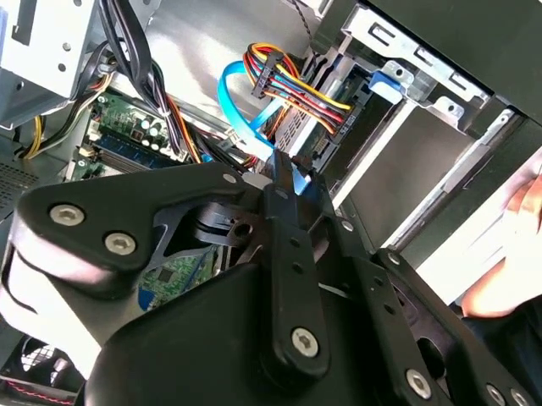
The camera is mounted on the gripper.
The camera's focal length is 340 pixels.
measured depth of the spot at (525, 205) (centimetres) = 37.5
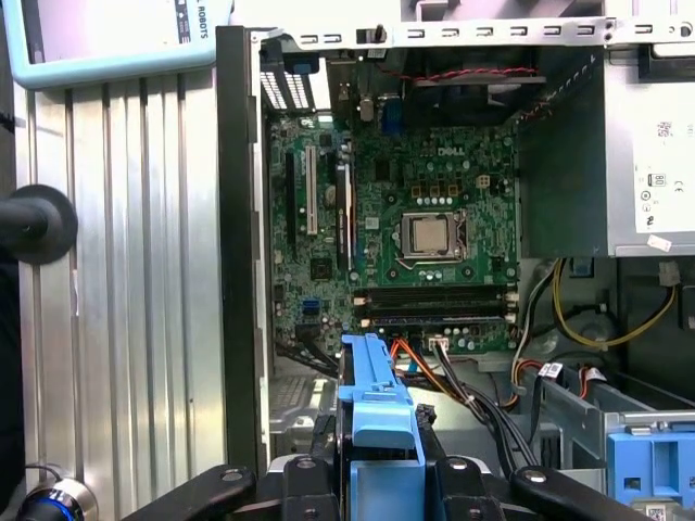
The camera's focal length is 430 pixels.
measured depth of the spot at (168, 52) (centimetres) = 40.9
